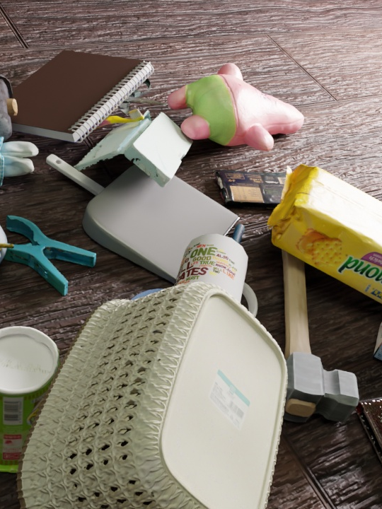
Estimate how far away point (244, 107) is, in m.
0.974
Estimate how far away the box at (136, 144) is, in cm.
88.7
